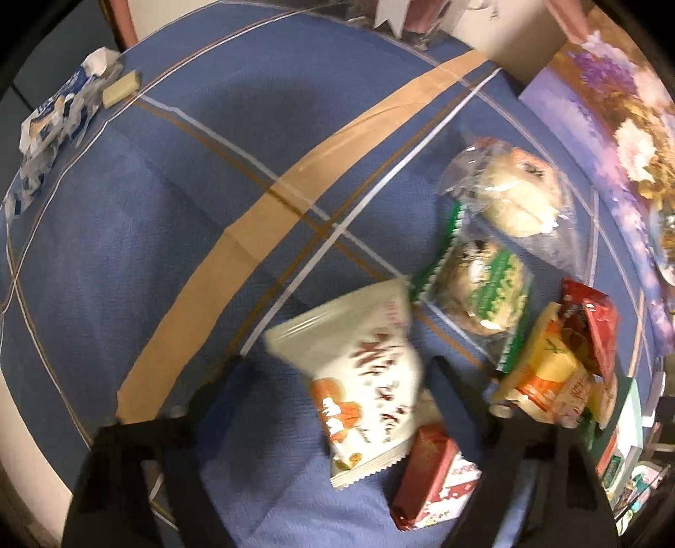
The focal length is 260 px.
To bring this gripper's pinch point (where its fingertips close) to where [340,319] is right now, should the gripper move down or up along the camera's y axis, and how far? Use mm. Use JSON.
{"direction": "up", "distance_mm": 22}

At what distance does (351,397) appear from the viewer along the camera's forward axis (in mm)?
97

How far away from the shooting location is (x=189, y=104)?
13.6 cm

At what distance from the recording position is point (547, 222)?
105mm

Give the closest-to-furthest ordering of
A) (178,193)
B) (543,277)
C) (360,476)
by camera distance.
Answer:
(360,476) → (178,193) → (543,277)

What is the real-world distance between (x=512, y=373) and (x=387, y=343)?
8.2cm

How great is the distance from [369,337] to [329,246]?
5.3cm

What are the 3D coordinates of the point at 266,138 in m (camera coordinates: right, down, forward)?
(-0.043, -0.093, 0.137)

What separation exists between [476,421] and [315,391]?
2.42 inches

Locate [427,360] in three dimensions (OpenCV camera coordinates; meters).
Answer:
(0.048, 0.038, 0.127)

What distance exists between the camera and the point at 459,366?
129mm

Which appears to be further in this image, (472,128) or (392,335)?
(472,128)

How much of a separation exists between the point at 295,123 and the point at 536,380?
0.212 meters

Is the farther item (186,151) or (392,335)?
(186,151)

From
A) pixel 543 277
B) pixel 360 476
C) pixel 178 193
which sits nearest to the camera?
pixel 360 476

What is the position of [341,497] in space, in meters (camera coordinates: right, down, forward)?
(0.003, 0.115, 0.109)

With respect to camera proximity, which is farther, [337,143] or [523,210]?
[337,143]

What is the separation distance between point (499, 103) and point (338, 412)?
0.314 meters

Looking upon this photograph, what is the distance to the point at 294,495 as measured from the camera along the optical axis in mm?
106

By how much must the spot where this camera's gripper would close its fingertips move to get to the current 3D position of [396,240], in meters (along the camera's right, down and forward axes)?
(0.033, -0.061, 0.005)

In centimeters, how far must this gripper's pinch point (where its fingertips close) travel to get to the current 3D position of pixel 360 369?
3.3

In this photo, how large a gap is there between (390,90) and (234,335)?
0.678 feet

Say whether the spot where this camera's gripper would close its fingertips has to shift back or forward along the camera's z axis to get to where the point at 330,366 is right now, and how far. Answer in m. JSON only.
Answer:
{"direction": "back", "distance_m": 0.033}

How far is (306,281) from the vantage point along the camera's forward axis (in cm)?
12.6

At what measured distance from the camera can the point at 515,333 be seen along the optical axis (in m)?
0.121

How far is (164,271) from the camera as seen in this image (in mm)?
117

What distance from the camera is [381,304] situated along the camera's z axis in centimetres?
10.8
